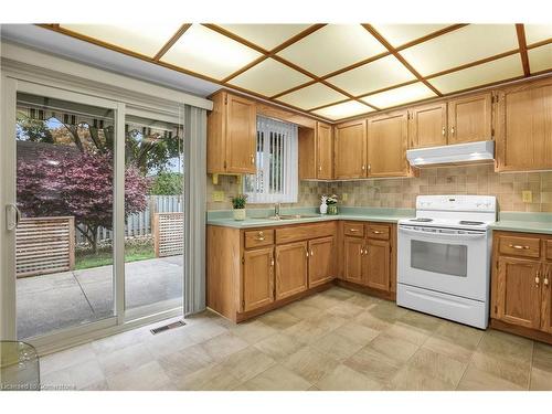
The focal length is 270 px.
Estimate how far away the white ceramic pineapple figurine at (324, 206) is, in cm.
400.8
